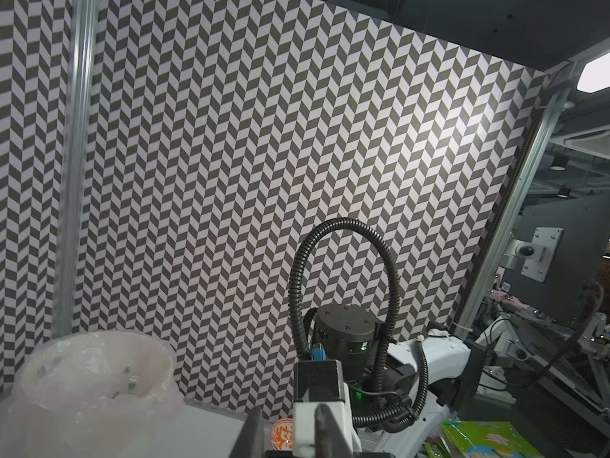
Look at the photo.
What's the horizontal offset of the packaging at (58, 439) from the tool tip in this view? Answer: left by 10.1in
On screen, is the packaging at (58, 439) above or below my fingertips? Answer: below
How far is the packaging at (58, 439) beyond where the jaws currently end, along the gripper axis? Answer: 5.3in
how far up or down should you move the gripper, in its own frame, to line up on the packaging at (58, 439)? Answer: down by 9.2in
